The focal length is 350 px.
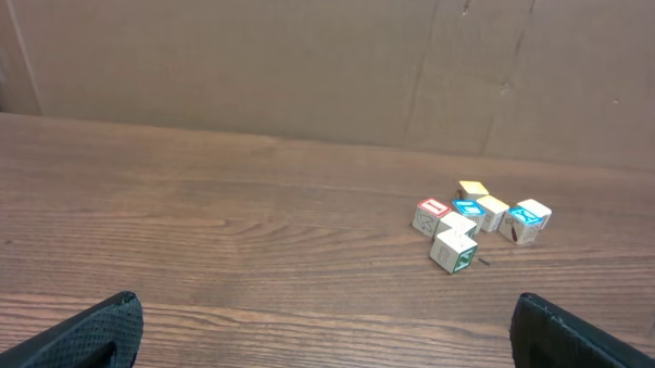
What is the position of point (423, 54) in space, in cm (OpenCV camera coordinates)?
(15.1, -20.4, 56.0)

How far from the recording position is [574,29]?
54.4 cm

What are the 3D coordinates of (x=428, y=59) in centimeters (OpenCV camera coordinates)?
(16.0, -19.8, 56.4)

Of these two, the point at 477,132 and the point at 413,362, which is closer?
the point at 413,362

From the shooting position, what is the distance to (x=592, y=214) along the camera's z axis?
1.624 feet

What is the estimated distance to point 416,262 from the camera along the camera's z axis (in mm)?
369

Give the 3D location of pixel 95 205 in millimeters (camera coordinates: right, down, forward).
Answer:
(-265, 25, 395)

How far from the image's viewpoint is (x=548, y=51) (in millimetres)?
559

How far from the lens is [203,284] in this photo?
31.2 cm

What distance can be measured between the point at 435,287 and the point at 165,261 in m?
0.260

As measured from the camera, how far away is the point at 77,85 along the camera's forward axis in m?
0.597

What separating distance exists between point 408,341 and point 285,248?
0.151 metres

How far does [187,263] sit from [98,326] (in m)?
0.271

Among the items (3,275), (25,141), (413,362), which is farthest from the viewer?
(25,141)

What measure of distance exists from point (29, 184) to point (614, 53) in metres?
0.853

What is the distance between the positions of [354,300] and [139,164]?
359 mm

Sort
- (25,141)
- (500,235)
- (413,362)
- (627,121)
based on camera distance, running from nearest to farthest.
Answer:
(413,362) < (500,235) < (25,141) < (627,121)

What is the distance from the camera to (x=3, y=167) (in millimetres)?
446

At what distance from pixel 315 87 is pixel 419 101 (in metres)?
0.177

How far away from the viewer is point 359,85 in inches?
23.03

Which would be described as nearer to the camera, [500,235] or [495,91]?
[500,235]

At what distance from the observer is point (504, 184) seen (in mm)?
552

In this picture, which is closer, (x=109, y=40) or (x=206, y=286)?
(x=206, y=286)
